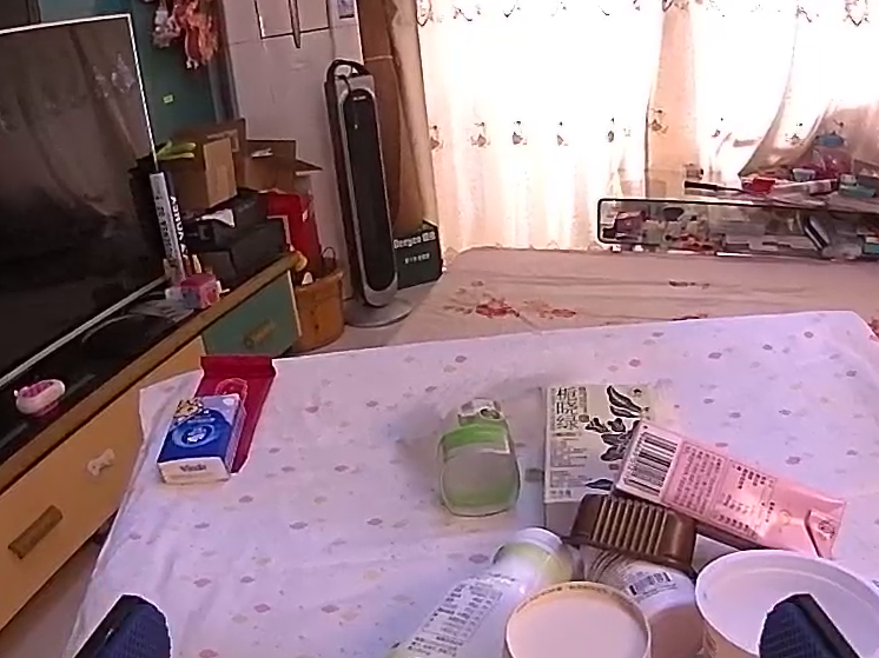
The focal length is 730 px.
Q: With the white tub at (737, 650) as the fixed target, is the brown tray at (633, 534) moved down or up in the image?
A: down
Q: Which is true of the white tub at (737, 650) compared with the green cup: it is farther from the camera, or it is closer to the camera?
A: closer
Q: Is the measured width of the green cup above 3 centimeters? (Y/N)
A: Y
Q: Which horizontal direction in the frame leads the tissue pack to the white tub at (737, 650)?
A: right
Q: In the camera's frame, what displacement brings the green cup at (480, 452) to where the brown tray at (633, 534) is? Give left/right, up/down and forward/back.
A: right: 7.2 centimeters, down: 3.5 centimeters and back: 9.4 centimeters
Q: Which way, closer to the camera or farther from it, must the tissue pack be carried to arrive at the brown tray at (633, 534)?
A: closer
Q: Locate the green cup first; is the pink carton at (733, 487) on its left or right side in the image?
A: right
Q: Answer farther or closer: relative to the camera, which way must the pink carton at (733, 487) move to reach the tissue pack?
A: farther
